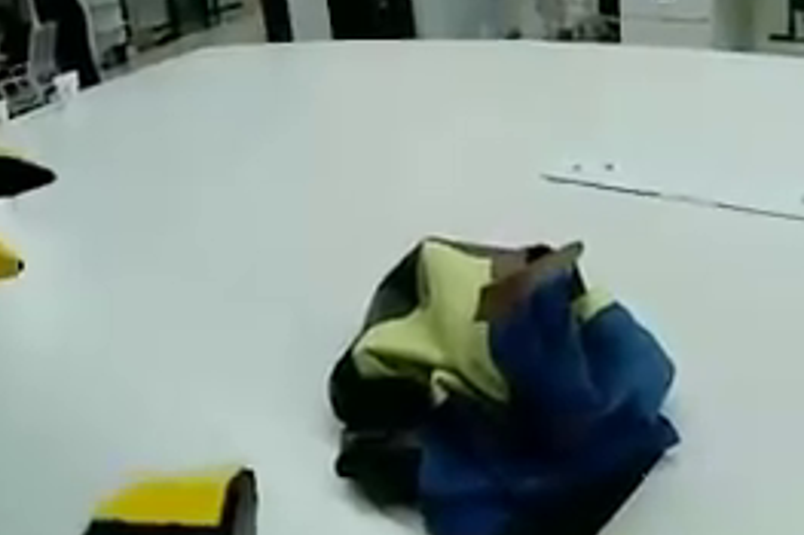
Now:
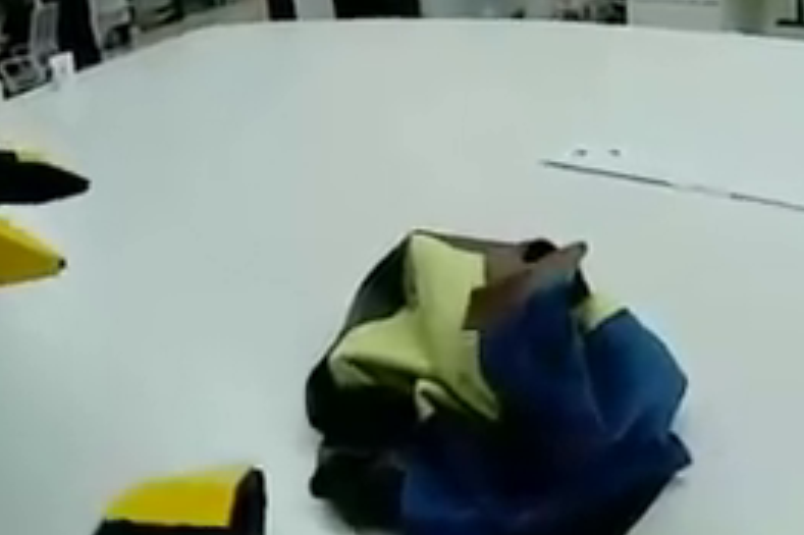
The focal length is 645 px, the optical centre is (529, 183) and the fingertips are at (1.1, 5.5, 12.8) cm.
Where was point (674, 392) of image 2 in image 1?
[662, 378]
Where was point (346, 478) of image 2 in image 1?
[368, 459]
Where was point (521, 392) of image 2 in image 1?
[526, 375]
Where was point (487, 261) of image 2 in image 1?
[493, 264]
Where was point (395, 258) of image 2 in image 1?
[409, 263]
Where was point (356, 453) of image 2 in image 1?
[376, 436]
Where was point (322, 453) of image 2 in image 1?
[345, 439]
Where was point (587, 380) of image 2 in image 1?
[584, 364]
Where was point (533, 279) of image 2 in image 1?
[535, 275]
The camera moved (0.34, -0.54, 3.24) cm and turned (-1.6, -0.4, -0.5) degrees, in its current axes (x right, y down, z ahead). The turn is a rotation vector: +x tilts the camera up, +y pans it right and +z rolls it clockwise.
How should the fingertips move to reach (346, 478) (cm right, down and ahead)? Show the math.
Match in image 1: (368, 459)
Lens distortion: too large to triangulate
Estimated depth ~ 25.9 cm
Right of the camera ~ -8.2 cm
Down from the camera ~ 13.2 cm
Offset = (right, down, depth) - fingertips = (-8.2, 13.2, 25.9) - (1.1, 5.5, 12.8) = (-9.3, 7.7, 13.1) cm
If I closed now, would that point be between the fingertips? no
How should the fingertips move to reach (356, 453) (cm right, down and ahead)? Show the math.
Match in image 1: (376, 436)
Lens distortion: too large to triangulate
Estimated depth ~ 26.6 cm
Right of the camera ~ -7.8 cm
Down from the camera ~ 12.2 cm
Offset = (right, down, depth) - fingertips = (-7.8, 12.2, 26.6) - (1.1, 5.5, 12.8) = (-8.9, 6.7, 13.8) cm
If I closed now, would that point be between the fingertips? no
